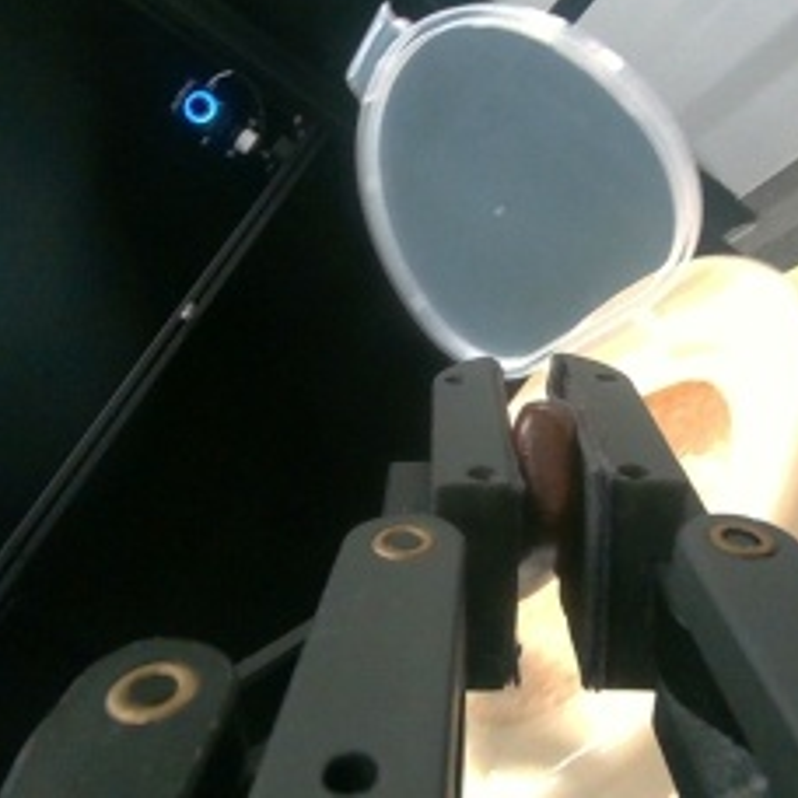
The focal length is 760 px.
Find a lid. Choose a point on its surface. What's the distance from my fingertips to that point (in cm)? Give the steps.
Where the fingertips would meet: pixel (516, 435), depth ≈ 11.2 cm
Lid: pixel (523, 155), depth ≈ 26.5 cm
Forward = object depth - fingertip depth = 26.5 - 11.2 = 15.3 cm
Right of the fingertips ≈ 1.5 cm
Down from the fingertips ≈ -8.6 cm
Total distance = sqrt(forward^2 + right^2 + down^2) = sqrt(15.3^2 + 1.5^2 + (-8.6)^2) = 17.6 cm
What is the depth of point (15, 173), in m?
1.19
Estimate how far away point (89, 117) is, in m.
1.28
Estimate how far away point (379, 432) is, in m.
1.40
